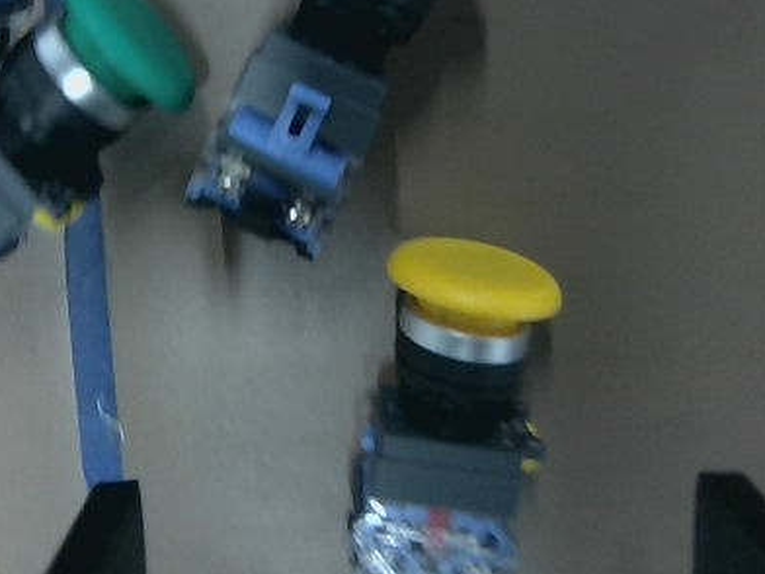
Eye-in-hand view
(1) How far away from the viewer does the green button at (121,38) sit? Spell it out.
Solution: eighteen centimetres
(2) how far to strafe and how far to raise or lower to aim at the green button at (121,38)
Spell it out.
Solution: six centimetres to the left, eight centimetres up
